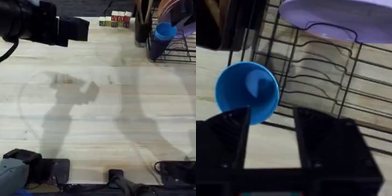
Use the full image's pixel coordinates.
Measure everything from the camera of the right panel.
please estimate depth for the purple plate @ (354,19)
Roughly 30 cm from the viewpoint.

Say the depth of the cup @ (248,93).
Depth: 30 cm.

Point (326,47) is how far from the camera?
36 cm.

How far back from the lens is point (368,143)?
The camera is 41 cm from point (368,143).

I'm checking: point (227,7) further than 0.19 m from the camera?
Yes

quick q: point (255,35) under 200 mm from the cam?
No

